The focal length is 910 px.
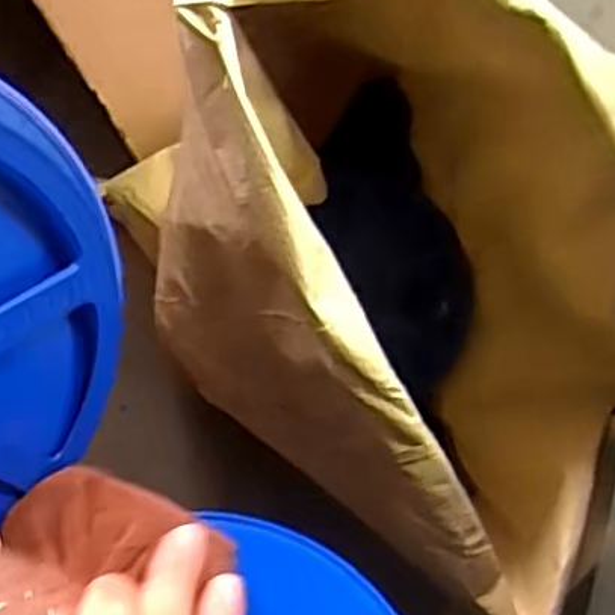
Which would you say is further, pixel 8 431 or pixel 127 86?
pixel 127 86

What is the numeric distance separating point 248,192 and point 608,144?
17.8 centimetres

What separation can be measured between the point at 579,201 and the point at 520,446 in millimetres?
196

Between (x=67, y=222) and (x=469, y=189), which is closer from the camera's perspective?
(x=67, y=222)

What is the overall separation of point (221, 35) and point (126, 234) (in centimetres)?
41.2

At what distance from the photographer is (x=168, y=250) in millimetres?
561

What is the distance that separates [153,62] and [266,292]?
0.383 meters

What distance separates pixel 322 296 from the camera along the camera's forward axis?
17.27 inches

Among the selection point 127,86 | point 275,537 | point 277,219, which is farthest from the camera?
point 127,86

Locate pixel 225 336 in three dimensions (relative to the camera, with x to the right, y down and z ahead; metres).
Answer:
(-0.051, 0.018, 0.564)

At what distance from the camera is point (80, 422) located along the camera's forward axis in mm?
336

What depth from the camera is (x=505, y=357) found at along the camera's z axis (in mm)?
647

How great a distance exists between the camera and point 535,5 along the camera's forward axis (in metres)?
0.430

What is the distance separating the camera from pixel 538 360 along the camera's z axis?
63.2 cm

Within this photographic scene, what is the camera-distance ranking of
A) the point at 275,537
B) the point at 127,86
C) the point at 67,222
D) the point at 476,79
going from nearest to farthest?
the point at 67,222, the point at 275,537, the point at 476,79, the point at 127,86

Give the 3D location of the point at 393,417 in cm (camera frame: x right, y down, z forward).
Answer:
(4.3, 5.6, 46.0)

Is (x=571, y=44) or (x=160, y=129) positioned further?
(x=160, y=129)

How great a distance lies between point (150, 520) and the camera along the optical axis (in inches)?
12.78

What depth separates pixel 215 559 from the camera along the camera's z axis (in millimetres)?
320

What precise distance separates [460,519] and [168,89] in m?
0.483

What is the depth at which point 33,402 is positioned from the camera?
314mm

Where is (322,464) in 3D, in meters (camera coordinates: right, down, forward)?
(0.009, 0.099, 0.568)

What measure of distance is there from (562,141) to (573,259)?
0.246 feet
